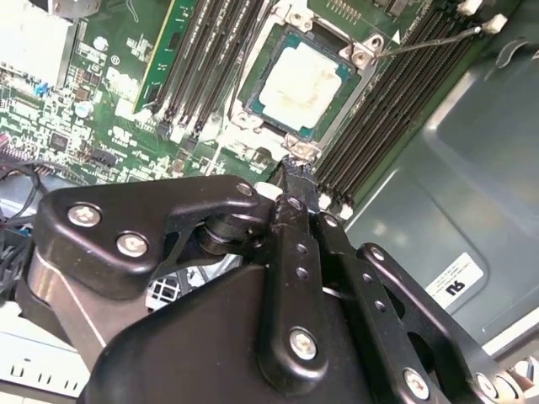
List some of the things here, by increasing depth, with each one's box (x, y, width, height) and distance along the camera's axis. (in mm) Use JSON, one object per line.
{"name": "green RAM module", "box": [134, 0, 63, 113], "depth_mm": 181}
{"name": "green motherboard", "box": [0, 0, 432, 184], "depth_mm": 195}

